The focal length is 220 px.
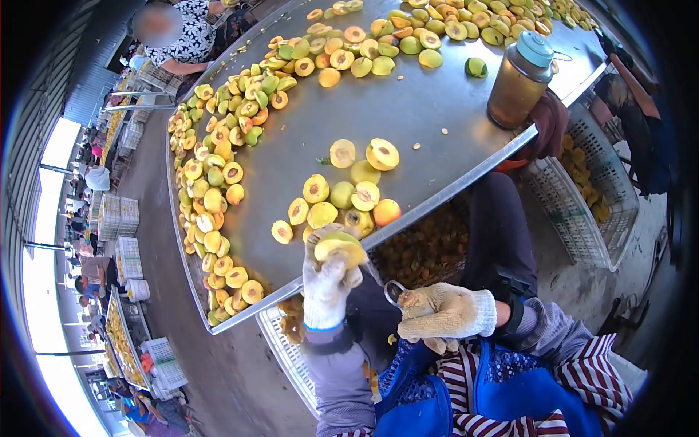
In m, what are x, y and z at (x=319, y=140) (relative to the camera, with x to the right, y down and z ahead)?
(-0.063, -0.194, 0.542)

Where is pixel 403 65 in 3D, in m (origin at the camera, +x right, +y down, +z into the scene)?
(0.160, -0.412, 0.490)

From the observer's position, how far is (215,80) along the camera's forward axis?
818 millimetres

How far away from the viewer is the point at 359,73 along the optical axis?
502 millimetres

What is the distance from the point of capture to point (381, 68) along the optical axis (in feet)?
1.592

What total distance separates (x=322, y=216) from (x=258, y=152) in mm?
326

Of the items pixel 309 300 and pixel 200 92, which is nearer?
pixel 309 300

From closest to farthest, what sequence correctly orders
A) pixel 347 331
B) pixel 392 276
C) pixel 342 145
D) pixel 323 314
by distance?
pixel 323 314 → pixel 347 331 → pixel 342 145 → pixel 392 276

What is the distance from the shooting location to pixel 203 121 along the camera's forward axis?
0.802m

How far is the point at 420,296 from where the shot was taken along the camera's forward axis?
0.222 meters

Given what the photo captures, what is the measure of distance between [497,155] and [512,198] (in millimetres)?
88

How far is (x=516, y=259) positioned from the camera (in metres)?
0.316

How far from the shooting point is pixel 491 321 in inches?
7.43

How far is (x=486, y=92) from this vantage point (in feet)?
1.337

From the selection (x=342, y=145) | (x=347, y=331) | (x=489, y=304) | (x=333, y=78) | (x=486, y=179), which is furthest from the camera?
(x=333, y=78)

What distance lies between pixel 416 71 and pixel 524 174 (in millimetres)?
598

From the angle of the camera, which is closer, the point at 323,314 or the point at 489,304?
the point at 489,304

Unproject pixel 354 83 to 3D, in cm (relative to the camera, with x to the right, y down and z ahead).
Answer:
(2.9, -36.1, 52.9)

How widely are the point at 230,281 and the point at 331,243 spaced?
0.420 m

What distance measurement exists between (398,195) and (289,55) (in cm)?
54.2

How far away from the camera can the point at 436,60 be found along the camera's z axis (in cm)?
43.8

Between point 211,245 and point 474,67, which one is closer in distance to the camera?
point 474,67

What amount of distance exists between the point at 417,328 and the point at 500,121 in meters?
0.464
